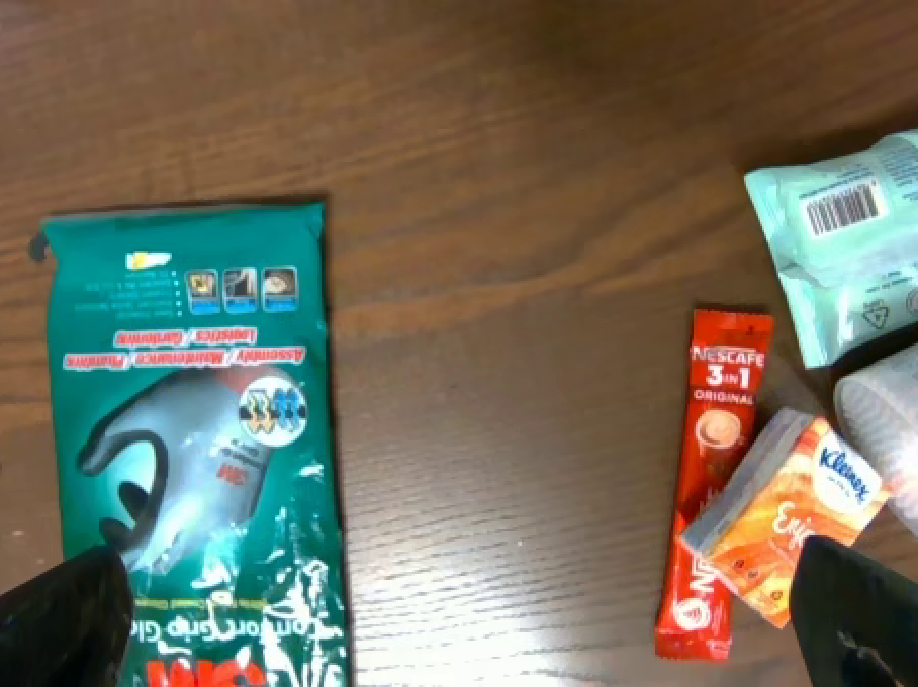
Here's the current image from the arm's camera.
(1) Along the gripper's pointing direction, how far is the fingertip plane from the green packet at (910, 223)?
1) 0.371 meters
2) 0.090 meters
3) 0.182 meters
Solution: 3) 0.182 meters
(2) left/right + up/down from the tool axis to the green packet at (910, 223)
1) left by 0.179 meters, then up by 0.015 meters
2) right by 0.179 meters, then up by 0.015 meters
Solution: 2) right by 0.179 meters, then up by 0.015 meters
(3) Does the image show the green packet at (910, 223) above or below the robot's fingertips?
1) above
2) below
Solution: 1) above
